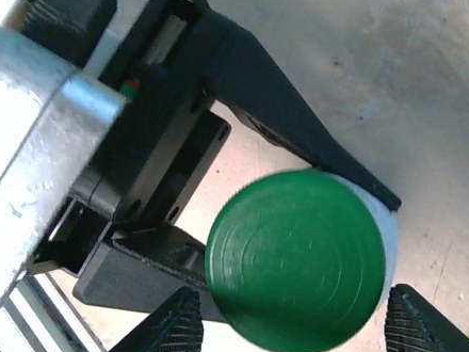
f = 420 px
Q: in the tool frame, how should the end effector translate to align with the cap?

right by 0.0 inches / up by 0.5 inches

